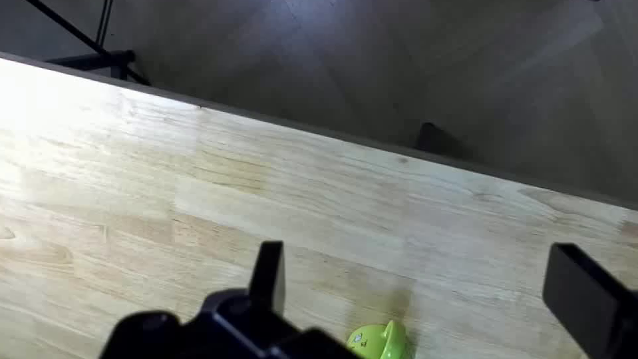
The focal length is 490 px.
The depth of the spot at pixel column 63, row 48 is 1.78 metres.
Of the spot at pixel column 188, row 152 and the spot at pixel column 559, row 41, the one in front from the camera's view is the spot at pixel column 188, row 152.
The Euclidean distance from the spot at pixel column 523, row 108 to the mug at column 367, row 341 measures 1.04 metres.
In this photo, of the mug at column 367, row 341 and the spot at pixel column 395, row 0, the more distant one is the spot at pixel column 395, row 0.
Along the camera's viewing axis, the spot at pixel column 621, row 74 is 1.27 metres out.
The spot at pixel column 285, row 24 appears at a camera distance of 1.49 metres.
